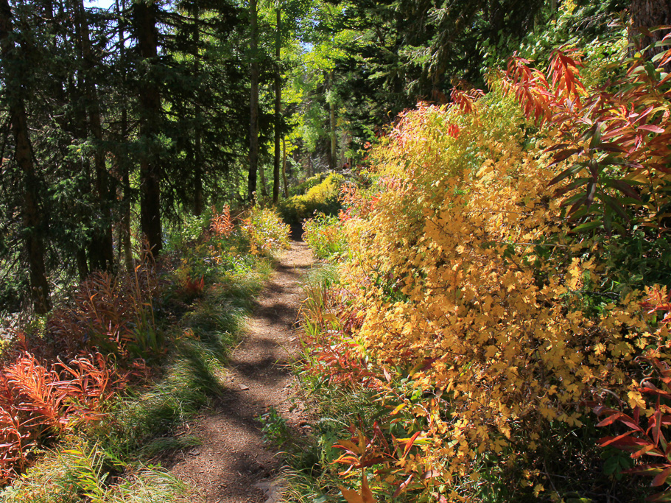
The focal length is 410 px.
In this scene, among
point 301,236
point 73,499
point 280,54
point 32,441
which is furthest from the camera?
point 280,54

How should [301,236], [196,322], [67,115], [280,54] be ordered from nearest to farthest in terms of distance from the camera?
[196,322] < [67,115] < [301,236] < [280,54]

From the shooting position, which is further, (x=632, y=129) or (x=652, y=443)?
(x=632, y=129)

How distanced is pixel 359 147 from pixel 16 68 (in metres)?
15.1

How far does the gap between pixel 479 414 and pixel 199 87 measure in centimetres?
965

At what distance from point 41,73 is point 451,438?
8705 mm

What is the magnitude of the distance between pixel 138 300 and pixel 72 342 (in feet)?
2.85

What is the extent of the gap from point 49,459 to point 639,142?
4214 mm

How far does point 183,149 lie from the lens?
34.6ft

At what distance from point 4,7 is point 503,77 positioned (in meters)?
8.56

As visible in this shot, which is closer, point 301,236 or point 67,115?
point 67,115

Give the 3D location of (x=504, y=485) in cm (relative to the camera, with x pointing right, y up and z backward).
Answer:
(75, -104, -183)

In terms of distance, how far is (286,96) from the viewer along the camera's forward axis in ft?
66.4

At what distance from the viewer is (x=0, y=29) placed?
6.96m

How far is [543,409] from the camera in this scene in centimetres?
154

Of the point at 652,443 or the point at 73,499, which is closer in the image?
the point at 652,443

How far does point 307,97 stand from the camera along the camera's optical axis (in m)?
25.8

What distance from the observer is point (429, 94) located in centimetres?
843

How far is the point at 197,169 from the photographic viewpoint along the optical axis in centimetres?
1035

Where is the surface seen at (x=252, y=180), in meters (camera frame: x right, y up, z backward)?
(-2.71, 2.32, -13.05)

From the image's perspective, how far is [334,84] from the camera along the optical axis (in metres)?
22.0

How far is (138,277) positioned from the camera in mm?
5581

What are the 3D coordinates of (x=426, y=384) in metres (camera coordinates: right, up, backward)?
(0.38, -0.56, -1.74)
